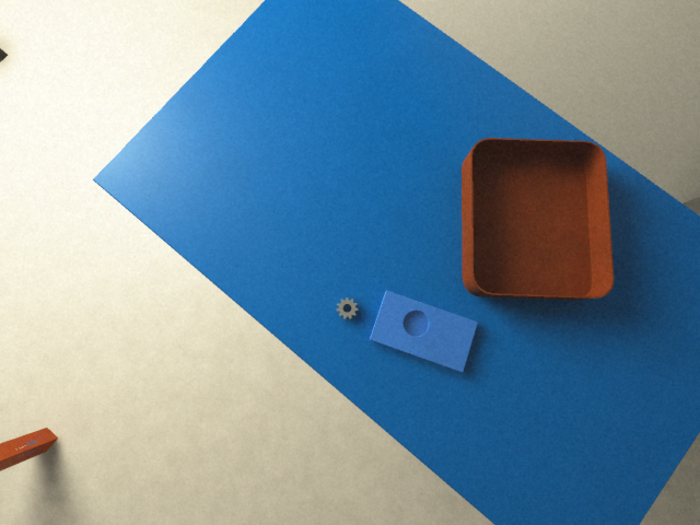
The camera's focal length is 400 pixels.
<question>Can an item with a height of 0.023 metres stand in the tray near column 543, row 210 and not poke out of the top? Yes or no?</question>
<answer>Yes.</answer>
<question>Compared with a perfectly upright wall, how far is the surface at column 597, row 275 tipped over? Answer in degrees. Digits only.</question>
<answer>0</answer>
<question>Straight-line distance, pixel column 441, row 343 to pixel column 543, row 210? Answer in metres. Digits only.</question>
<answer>0.248</answer>
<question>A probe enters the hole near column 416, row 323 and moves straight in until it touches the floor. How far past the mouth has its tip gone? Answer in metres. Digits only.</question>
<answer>0.006</answer>
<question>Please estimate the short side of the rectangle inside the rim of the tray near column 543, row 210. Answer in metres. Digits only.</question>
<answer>0.181</answer>
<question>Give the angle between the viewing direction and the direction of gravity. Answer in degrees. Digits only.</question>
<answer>9</answer>
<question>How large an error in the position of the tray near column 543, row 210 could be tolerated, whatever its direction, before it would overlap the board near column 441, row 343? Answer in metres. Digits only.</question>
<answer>0.035</answer>
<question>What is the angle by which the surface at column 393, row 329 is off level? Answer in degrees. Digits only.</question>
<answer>0</answer>
